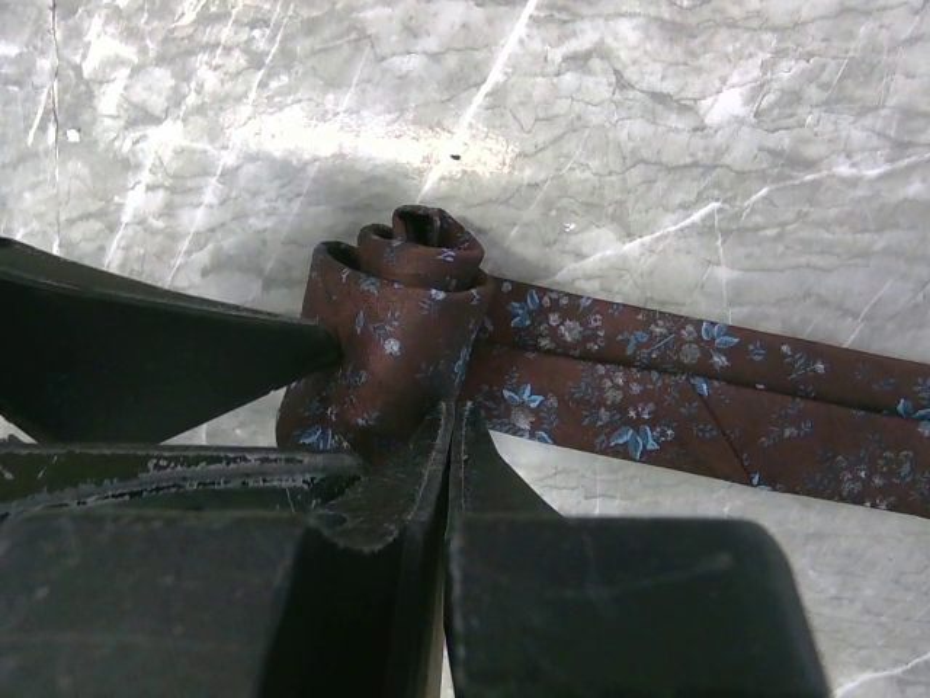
Prompt: Hey, is the hand aimed at the fabric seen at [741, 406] to within about 4.6 centimeters?
Response: no

Prompt: remaining fingertip advance to the fabric (centimeters)?
Response: The fingertips would draw even with the fabric after a forward move of 1.8 centimeters.

